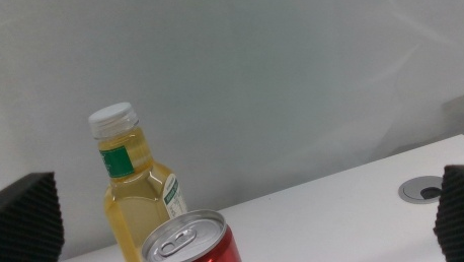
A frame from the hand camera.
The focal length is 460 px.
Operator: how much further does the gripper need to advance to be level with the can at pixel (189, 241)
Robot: Approx. 0.121 m.
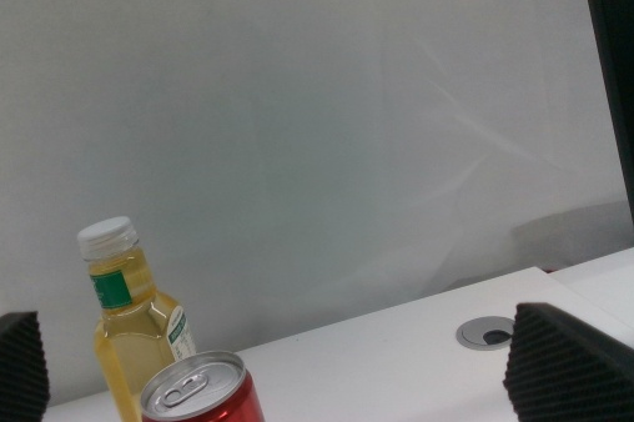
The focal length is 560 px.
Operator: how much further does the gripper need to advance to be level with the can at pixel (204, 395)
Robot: Approx. 0.116 m.
